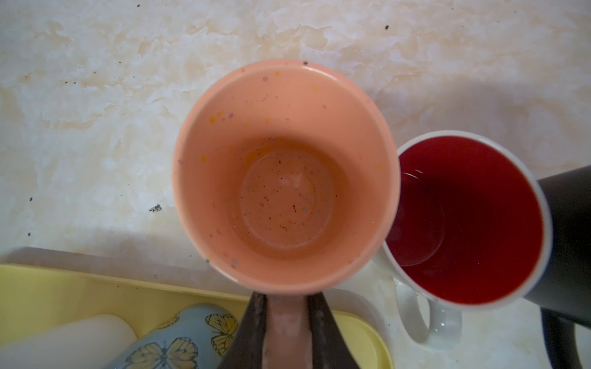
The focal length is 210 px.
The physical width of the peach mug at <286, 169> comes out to 8.6 centimetres.
